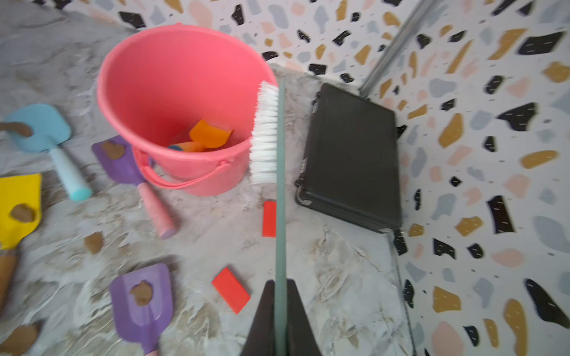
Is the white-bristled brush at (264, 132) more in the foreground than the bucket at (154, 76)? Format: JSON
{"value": true}

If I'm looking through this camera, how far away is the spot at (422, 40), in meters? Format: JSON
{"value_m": 0.48}

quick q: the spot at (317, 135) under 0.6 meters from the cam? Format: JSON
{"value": true}

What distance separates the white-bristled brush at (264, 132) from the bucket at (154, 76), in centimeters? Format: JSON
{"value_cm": 27}

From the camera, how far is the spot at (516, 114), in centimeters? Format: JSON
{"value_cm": 31}

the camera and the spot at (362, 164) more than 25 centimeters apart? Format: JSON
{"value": true}

